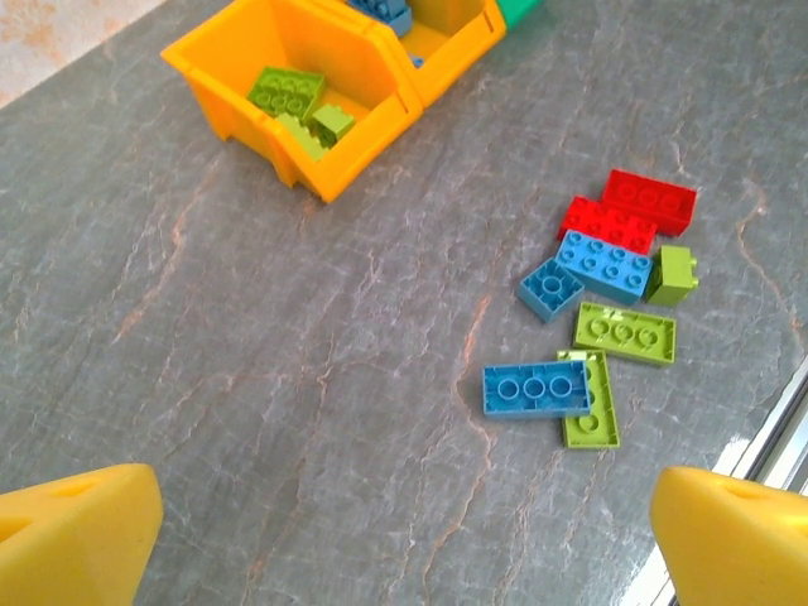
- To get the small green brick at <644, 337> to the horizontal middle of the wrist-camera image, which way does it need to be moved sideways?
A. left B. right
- A.
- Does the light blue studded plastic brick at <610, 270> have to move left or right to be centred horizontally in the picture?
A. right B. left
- B.
